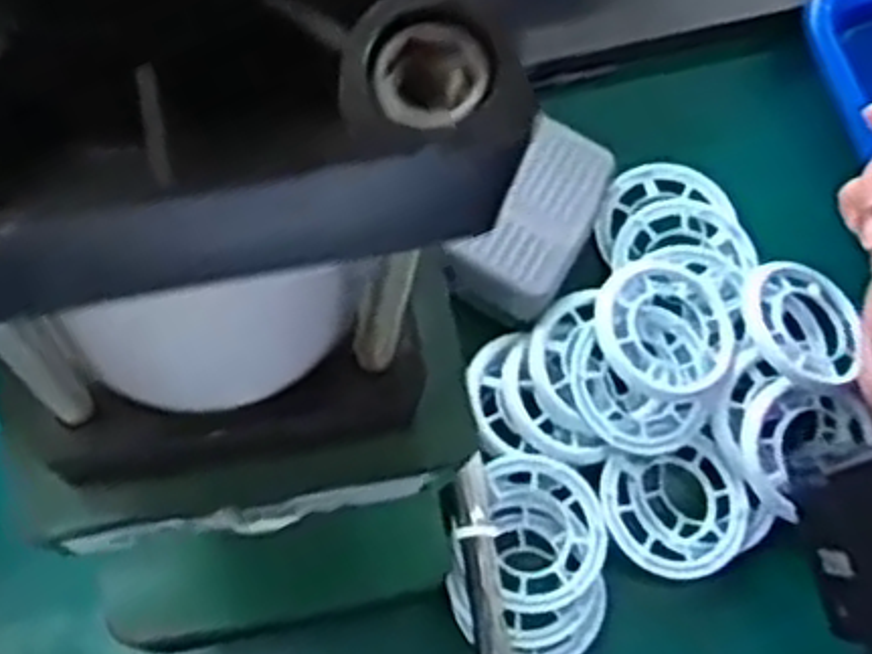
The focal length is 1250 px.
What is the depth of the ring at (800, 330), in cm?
48.7
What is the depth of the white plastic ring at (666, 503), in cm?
47.2
